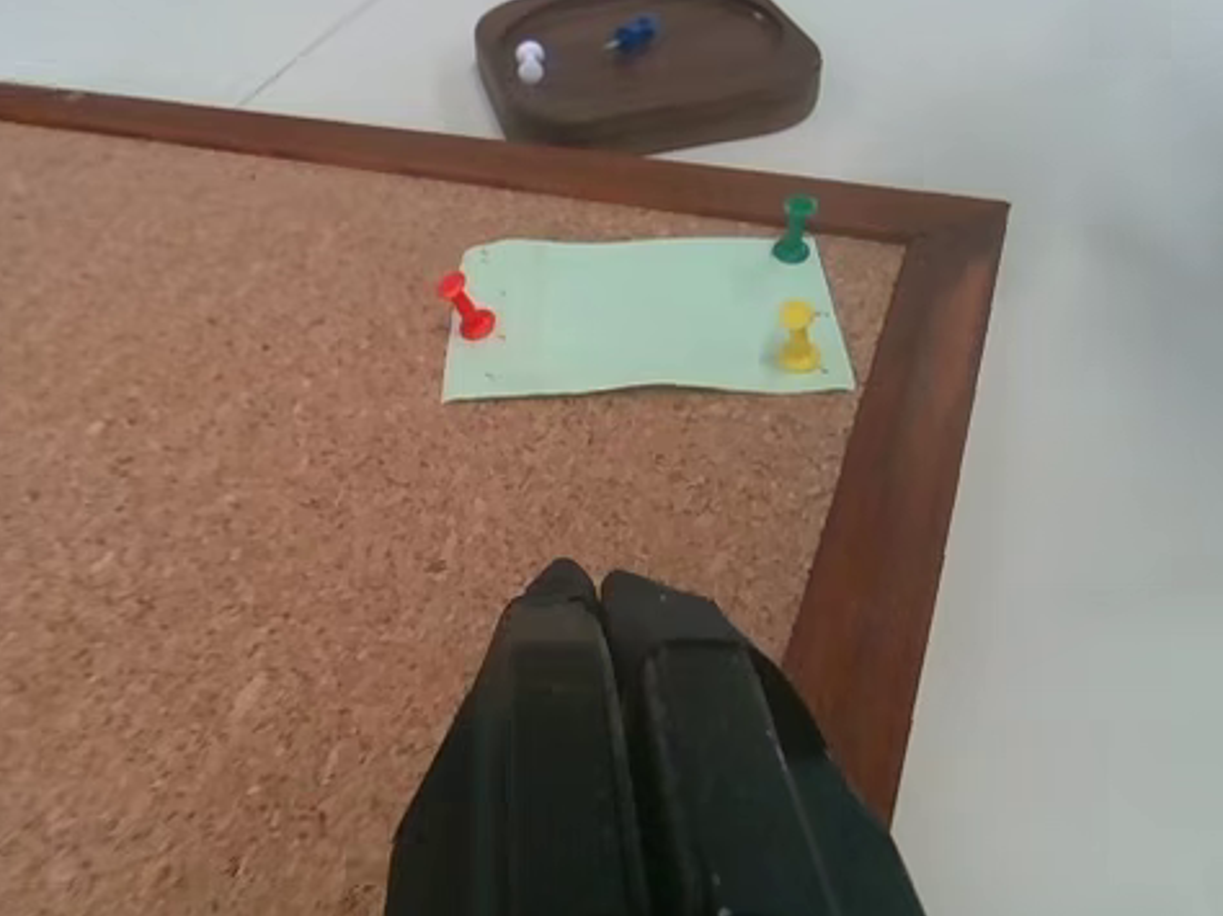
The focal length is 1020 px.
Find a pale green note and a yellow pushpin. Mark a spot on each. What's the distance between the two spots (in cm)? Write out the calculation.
Pale green note: pixel (599, 318), depth ≈ 19.9 cm
Yellow pushpin: pixel (801, 357), depth ≈ 18.3 cm
Offset in the image plane ≈ 3.6 cm
Depth offset = 19.9 - 18.3 = 1.6 cm
Total distance = √(offset in the image plane² + depth offset²) = √(3.6² + 1.6²) = 3.9 cm
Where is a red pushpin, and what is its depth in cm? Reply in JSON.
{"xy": [473, 318], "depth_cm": 19.8}
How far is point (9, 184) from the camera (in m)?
0.262
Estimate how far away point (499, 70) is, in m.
0.285
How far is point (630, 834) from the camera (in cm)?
6.2
